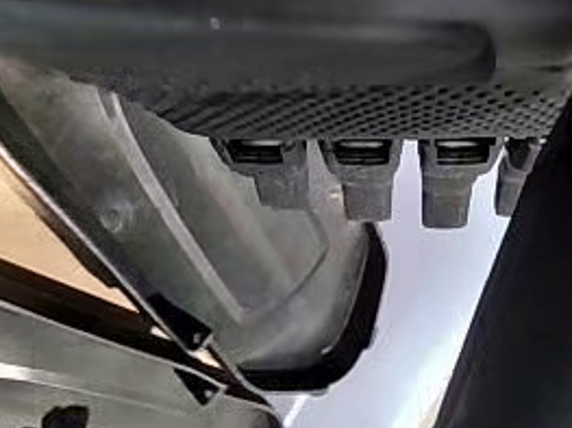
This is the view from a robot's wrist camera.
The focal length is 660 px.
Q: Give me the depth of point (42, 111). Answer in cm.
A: 25.0 centimetres
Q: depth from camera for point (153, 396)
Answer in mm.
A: 346 millimetres
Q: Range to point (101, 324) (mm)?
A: 312 millimetres
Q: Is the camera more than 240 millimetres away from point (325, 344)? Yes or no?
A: Yes
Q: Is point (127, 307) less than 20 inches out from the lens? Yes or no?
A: Yes
